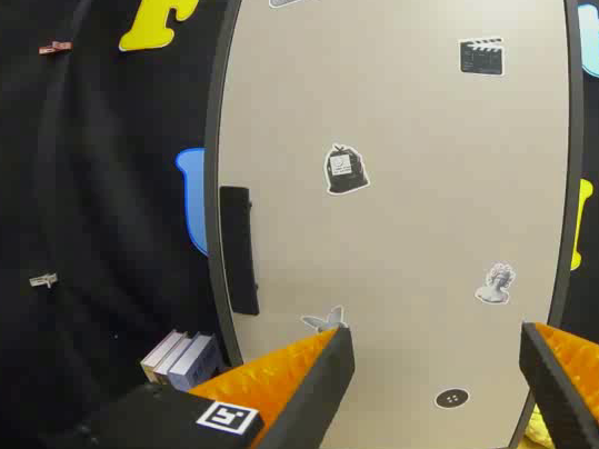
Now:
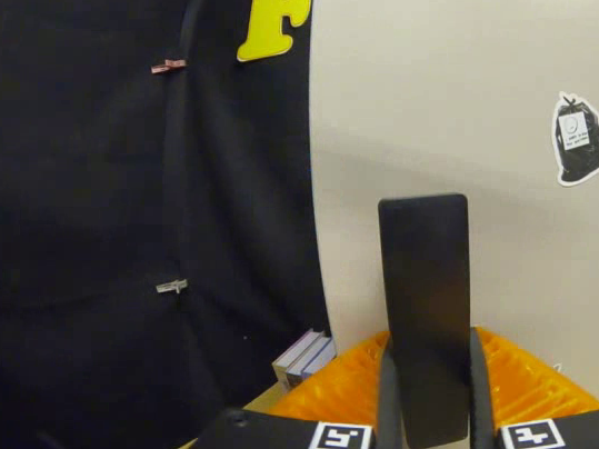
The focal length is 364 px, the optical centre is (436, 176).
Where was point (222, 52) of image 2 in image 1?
[107, 39]
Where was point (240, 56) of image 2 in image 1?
[122, 45]
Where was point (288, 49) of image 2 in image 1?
[168, 43]
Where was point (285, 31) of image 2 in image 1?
[168, 24]
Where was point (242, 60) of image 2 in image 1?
[123, 50]
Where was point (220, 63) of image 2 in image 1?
[103, 51]
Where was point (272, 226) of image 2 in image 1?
[131, 221]
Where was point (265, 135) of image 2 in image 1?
[130, 129]
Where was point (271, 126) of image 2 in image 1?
[137, 120]
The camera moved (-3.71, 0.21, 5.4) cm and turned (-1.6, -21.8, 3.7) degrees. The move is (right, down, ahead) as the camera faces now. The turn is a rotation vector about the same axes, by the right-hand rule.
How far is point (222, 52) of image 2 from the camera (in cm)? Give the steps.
Match in image 1: (107, 39)
Lens distortion: too large to triangulate
Depth ≈ 86.3 cm
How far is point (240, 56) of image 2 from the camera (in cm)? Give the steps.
Match in image 1: (122, 45)
Lens distortion: too large to triangulate
Depth ≈ 86.8 cm
